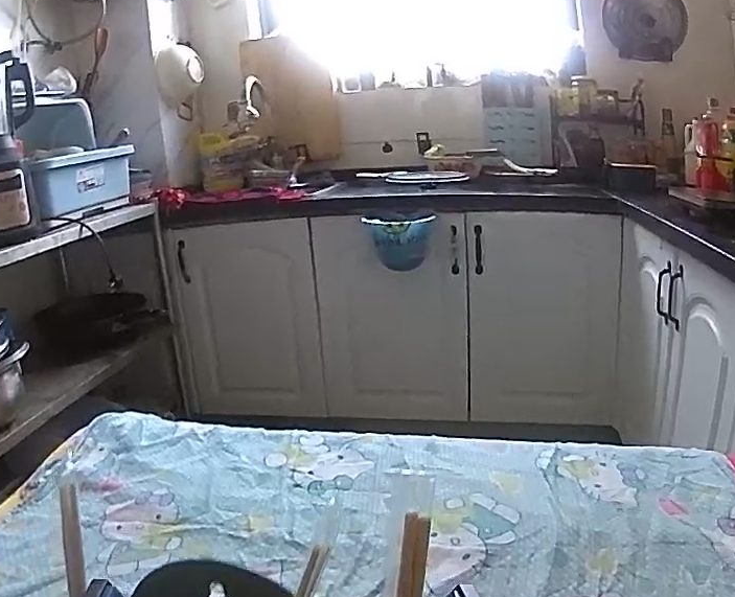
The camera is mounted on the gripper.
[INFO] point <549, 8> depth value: 202.8 centimeters.
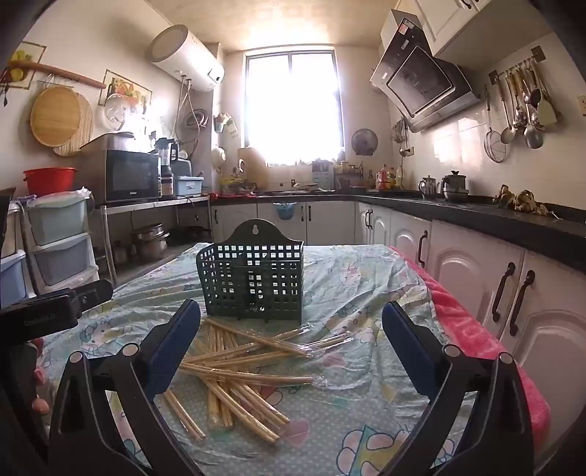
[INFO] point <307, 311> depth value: 38.4 centimeters.
